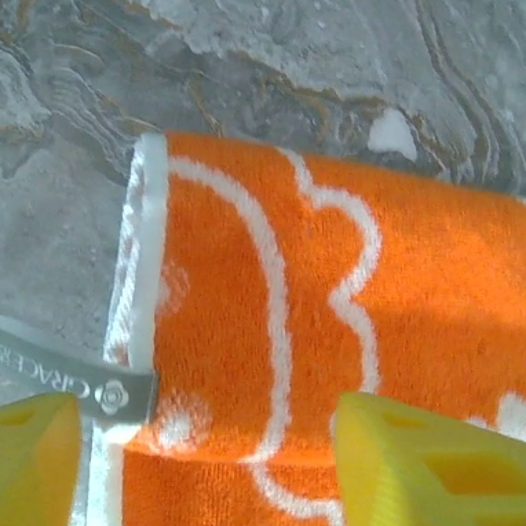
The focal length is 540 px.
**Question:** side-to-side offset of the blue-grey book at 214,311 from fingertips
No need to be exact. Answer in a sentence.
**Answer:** This photo doesn't show any blue-grey book.

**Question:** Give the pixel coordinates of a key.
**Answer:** I can't tell, because I don't see any key.

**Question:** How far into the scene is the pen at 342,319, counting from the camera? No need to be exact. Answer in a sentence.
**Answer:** I can't spot any pen.

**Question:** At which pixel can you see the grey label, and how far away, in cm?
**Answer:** 47,371, 13 cm

